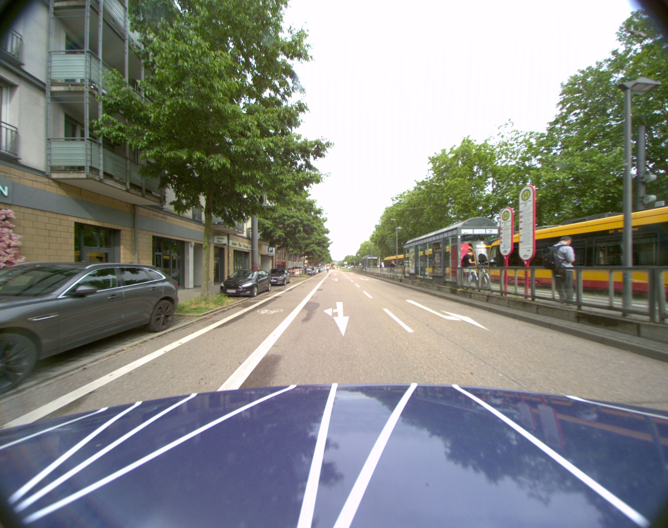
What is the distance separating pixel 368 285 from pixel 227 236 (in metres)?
12.5

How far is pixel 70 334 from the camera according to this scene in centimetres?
369

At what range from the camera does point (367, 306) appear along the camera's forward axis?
32.4ft

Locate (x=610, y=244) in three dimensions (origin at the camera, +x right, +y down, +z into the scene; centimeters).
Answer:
(1333, -109, 1138)

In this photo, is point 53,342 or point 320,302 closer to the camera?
point 53,342

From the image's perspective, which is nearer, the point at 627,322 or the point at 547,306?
the point at 627,322

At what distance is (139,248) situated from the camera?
10.8m

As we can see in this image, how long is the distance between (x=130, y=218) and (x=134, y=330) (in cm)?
794

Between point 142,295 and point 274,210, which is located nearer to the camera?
point 142,295

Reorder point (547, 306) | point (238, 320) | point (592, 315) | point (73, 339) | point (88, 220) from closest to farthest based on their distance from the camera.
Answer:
point (73, 339) → point (592, 315) → point (547, 306) → point (238, 320) → point (88, 220)

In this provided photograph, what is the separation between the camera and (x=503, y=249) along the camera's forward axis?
25.3 feet

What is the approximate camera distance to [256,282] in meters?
12.9

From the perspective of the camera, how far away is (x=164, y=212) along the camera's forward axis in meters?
12.5

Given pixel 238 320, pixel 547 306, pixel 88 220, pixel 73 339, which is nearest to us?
pixel 73 339

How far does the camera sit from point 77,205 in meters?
8.16

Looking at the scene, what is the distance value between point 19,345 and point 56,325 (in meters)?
0.38

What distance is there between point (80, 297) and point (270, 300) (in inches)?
339

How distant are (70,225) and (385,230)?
2523 inches

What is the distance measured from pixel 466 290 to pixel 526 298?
9.30ft

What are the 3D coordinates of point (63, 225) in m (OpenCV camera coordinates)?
(-9.01, -1.37, 7.77)

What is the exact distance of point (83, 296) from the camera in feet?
12.6

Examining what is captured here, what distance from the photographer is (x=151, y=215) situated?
11526 millimetres

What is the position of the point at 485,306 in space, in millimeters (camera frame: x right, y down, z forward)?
(5203, 1372, 8152)
